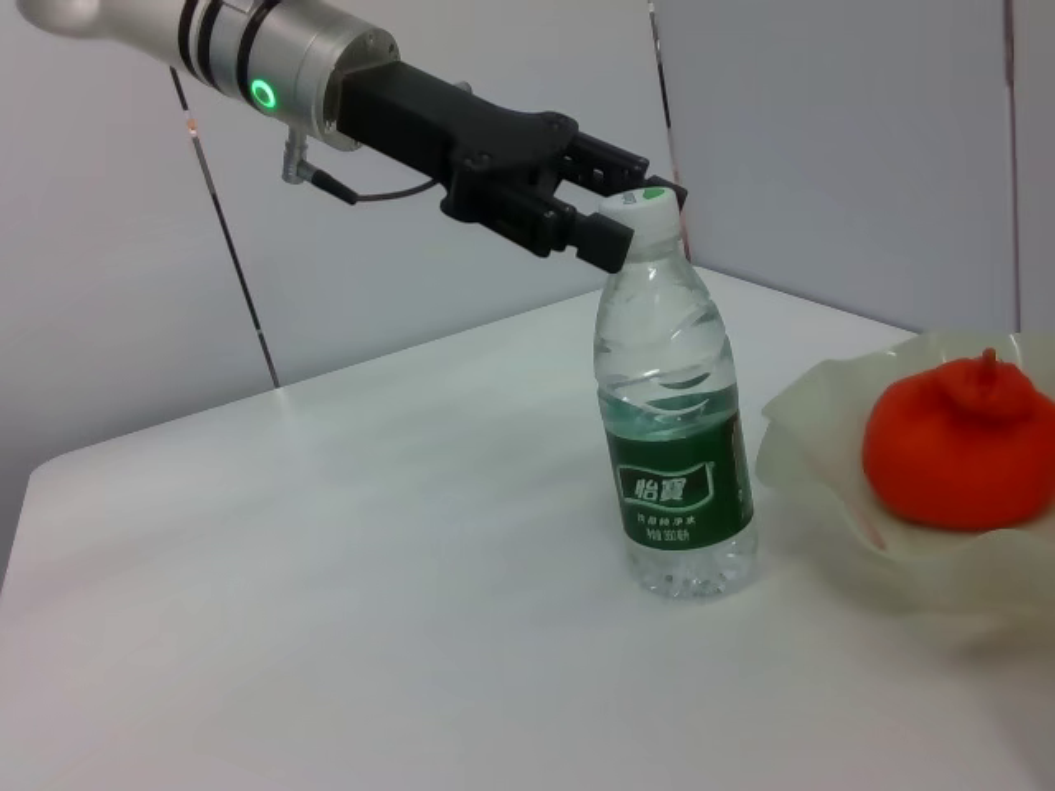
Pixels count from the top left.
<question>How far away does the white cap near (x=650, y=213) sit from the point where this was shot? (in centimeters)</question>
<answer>Approx. 39.1 centimeters.</answer>
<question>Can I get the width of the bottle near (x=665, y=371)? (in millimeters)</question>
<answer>Approx. 58 millimeters.</answer>
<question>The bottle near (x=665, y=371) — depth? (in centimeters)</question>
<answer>Approx. 40.7 centimeters.</answer>
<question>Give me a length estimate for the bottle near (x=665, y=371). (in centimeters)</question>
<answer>Approx. 18.2 centimeters.</answer>
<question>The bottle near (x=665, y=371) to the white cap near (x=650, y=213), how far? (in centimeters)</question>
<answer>Approx. 6.4 centimeters.</answer>
